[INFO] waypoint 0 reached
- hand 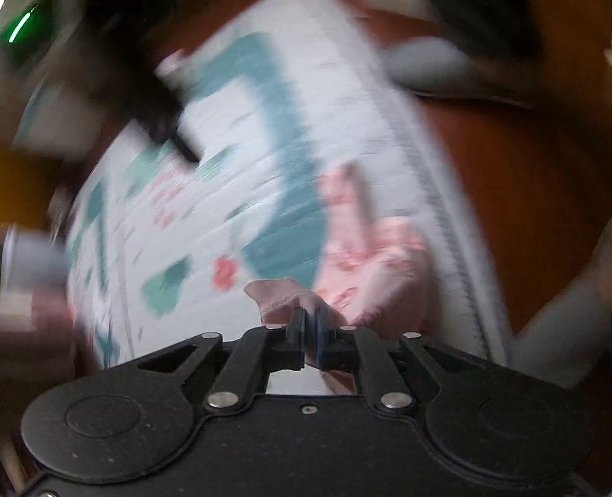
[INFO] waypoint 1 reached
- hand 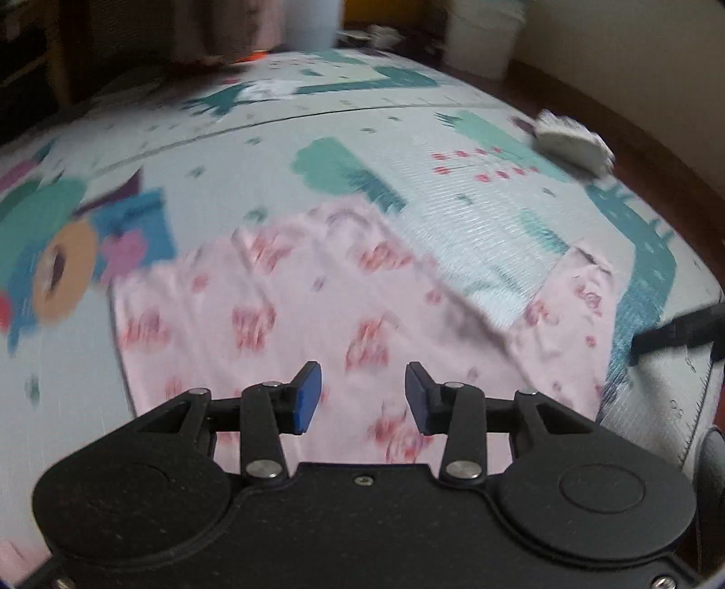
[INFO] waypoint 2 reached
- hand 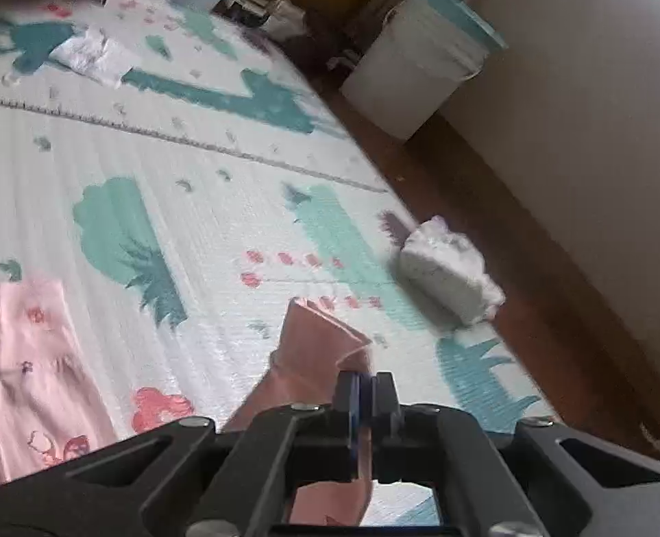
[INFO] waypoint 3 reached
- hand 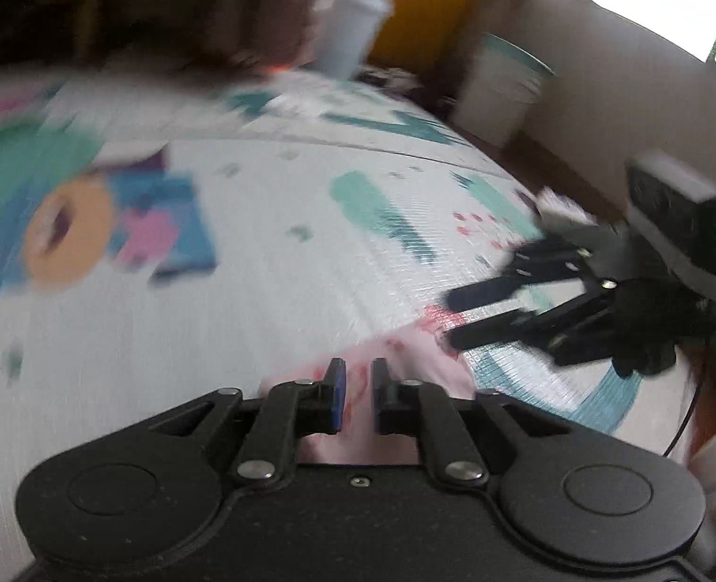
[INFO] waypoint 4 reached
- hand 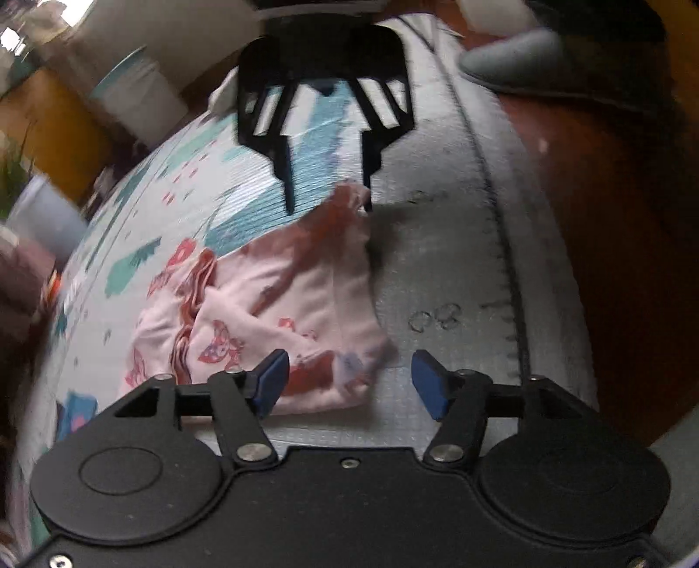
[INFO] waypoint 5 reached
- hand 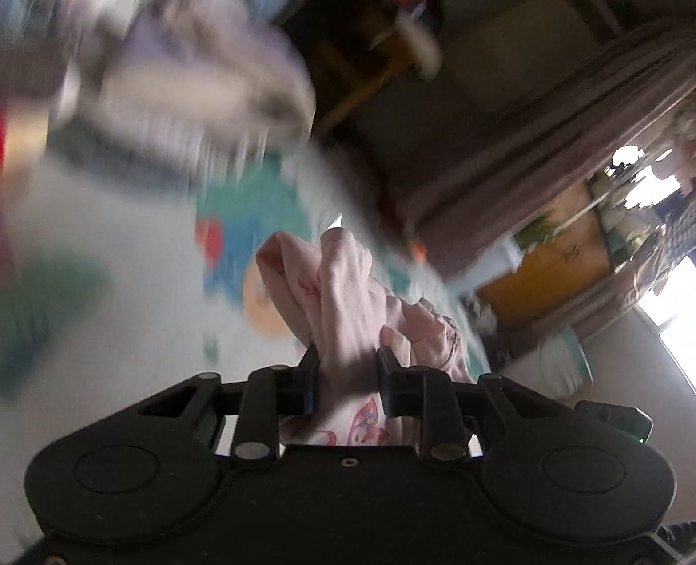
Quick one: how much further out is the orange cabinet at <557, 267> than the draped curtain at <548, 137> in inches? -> 33.6 in
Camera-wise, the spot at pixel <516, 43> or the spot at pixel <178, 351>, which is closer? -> The spot at pixel <178, 351>
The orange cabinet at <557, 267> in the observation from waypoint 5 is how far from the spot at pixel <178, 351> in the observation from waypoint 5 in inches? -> 78.3 in
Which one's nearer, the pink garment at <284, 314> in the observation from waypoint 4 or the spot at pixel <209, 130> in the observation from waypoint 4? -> The pink garment at <284, 314> in the observation from waypoint 4
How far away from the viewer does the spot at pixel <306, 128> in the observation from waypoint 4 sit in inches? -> 14.6 in
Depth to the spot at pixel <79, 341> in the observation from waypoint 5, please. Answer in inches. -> 6.9 in
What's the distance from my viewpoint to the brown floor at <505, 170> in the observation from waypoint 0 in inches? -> 11.6 in
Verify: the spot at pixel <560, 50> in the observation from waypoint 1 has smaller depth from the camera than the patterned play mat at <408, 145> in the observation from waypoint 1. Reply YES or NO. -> NO
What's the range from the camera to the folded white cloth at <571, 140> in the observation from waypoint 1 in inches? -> 21.3 in
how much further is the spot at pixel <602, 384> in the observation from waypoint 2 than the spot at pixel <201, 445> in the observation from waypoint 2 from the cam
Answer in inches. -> 39.9 in
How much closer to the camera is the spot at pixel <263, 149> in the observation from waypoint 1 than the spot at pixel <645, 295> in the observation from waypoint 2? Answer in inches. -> 34.0 in
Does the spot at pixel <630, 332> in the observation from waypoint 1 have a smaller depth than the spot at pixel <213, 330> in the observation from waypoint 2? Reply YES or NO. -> YES
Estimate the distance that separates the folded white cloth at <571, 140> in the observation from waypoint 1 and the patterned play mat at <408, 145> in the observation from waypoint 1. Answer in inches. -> 14.4 in
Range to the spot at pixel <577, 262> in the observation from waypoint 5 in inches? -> 64.5 in
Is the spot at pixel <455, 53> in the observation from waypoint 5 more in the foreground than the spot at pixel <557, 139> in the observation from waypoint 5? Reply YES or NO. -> NO
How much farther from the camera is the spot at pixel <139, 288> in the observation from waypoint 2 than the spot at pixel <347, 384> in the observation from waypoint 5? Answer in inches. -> 12.6 in
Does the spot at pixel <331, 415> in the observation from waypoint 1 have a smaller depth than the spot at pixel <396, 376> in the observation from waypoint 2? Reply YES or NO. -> YES
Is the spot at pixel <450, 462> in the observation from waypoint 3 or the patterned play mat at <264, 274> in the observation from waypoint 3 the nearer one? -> The spot at pixel <450, 462> in the observation from waypoint 3
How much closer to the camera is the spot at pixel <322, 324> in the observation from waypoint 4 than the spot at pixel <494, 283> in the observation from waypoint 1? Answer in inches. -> 5.5 in
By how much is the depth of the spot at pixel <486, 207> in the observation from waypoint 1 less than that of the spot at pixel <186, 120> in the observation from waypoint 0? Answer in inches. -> 8.8 in
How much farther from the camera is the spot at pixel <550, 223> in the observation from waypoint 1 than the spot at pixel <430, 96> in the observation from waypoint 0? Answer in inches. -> 2.5 in
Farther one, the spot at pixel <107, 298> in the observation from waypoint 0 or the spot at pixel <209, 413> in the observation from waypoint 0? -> The spot at pixel <107, 298> in the observation from waypoint 0
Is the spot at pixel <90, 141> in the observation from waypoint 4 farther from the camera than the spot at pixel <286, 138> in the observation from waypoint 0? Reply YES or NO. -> YES
